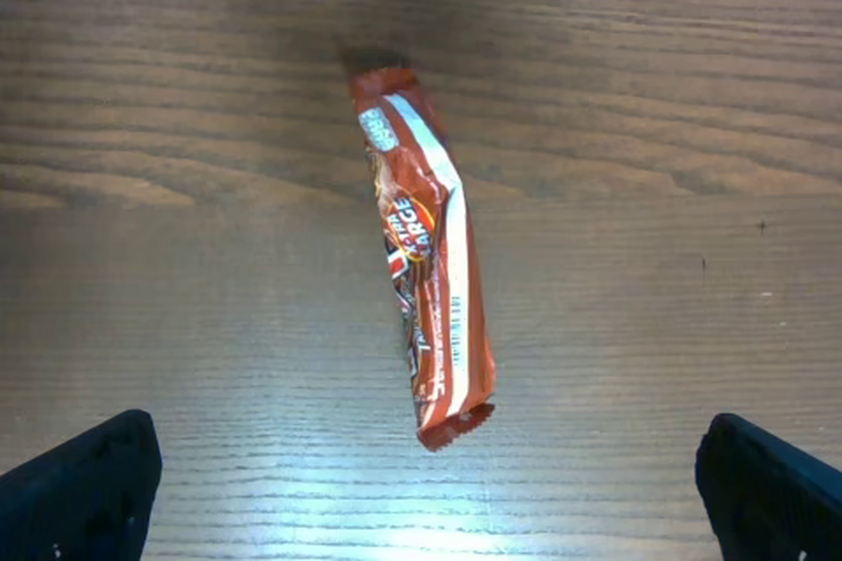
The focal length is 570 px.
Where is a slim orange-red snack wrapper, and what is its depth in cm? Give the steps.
Position in the image: (422, 203)
Edge pixels: (389, 51), (465, 431)
Apparent size = √((465 - 389)² + (431 - 51)²) = 388 px
Physical size ≈ 18.6 cm
Distance = focal length · physical size / apparent size = 570 · 18.6 / 388 = 27.3 cm
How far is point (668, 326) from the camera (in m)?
0.294
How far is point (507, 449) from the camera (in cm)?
28.4
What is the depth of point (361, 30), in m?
0.284
